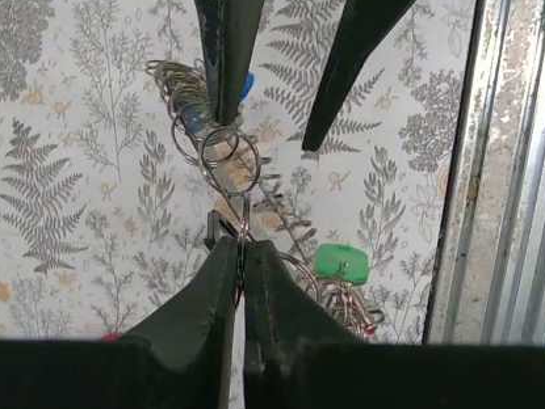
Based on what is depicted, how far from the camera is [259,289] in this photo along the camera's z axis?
10.0cm

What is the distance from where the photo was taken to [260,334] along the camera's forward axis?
80mm

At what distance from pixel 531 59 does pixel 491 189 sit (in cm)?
10.2

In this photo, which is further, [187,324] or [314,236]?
[314,236]

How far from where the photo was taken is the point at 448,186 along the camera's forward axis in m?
0.42

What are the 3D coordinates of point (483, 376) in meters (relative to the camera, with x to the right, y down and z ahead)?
(0.013, 0.011, 0.033)

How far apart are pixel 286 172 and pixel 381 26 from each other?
0.33m

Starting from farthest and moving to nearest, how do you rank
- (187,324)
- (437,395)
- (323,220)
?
1. (323,220)
2. (187,324)
3. (437,395)

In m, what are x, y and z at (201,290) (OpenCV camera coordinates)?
(-0.014, 0.016, 0.099)

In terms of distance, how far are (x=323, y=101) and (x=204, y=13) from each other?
1.47 inches

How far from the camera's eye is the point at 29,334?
1.743 feet

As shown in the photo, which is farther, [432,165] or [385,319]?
[385,319]

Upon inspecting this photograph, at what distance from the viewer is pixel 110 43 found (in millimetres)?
447

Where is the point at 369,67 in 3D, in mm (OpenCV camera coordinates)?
(78, -110, 409)

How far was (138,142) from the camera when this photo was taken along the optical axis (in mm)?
462

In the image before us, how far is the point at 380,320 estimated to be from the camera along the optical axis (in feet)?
1.46

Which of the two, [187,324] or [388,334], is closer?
[187,324]

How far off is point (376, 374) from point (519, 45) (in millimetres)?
416

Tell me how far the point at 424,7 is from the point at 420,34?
2.1 cm

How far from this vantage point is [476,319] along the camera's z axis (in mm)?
434

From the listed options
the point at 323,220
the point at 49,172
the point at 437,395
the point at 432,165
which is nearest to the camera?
the point at 437,395

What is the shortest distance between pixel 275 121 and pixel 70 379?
16.14 inches

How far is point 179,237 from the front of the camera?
0.47 metres
